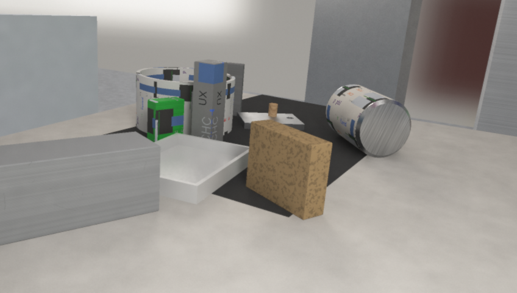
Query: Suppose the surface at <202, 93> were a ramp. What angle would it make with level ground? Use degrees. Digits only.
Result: 90
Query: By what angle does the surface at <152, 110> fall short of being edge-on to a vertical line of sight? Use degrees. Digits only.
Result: 0
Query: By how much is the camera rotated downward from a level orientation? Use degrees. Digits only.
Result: 17
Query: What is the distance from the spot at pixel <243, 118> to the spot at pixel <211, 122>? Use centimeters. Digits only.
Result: 14.5
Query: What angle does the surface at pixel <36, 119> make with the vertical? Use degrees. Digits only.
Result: 0
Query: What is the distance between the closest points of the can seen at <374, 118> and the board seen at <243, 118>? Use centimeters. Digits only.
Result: 3.5
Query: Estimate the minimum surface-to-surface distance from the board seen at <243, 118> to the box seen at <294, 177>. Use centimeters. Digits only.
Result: 20.8
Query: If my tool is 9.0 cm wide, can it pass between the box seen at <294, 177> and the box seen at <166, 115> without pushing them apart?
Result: yes
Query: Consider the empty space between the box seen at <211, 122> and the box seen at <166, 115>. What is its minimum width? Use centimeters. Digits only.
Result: 1.3
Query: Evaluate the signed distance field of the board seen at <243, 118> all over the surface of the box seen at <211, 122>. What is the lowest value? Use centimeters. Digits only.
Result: 8.8
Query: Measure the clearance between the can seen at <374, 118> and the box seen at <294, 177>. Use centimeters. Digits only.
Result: 15.4
